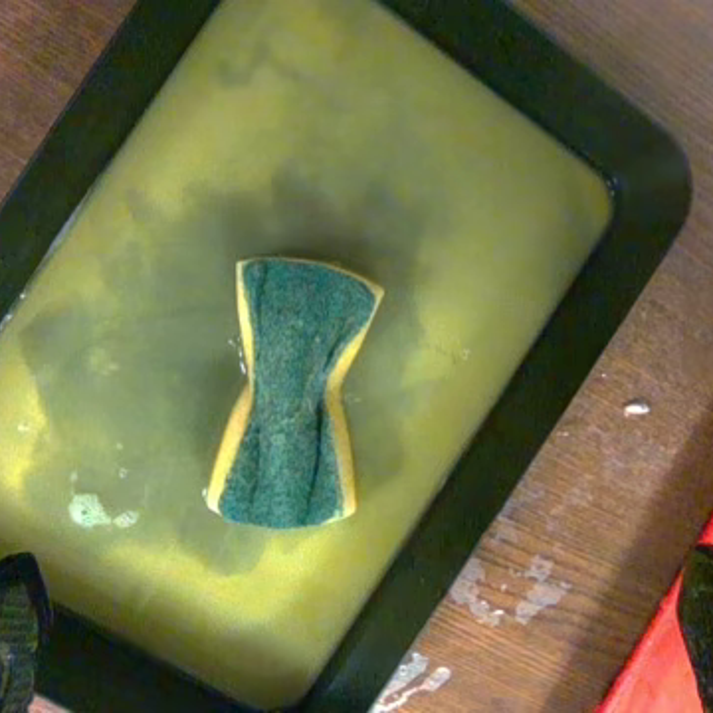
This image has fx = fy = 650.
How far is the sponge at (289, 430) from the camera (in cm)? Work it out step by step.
True span ≈ 8.9 cm
Edges: (277, 528), (312, 261)
Span in the image = √((312 - 277)² + (528 - 261)²) = 269 px
Distance from the camera = focal length · true span / span in the image = 650 · 8.9 / 269 = 21.5 cm
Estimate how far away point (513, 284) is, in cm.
25.7
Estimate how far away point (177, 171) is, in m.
0.233
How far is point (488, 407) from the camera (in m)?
0.259
